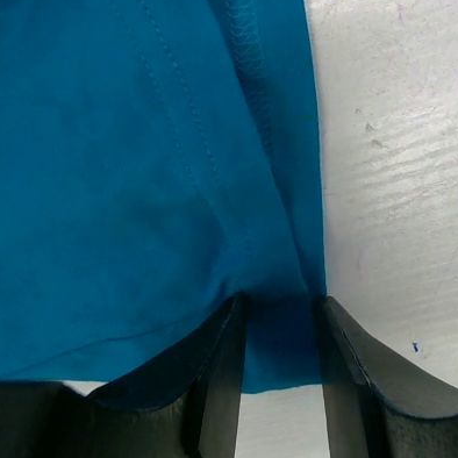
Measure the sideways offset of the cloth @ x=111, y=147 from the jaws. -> 5 centimeters left.
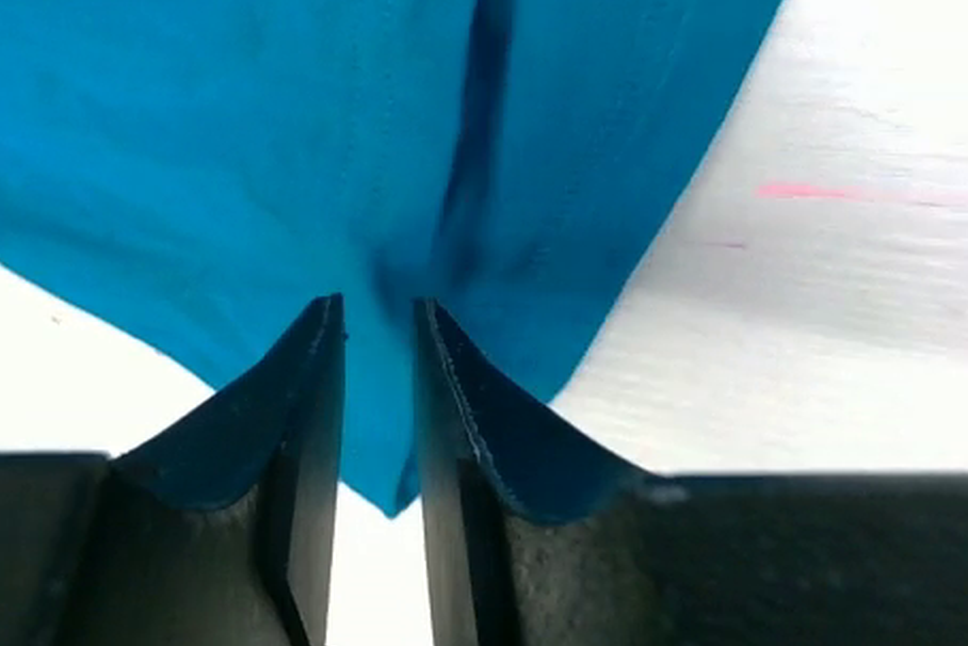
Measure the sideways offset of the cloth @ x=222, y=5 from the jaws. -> 3 centimeters left.
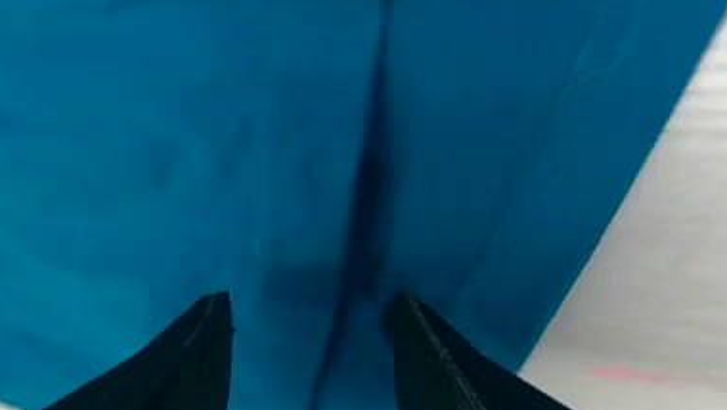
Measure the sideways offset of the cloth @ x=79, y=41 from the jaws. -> 4 centimeters left.
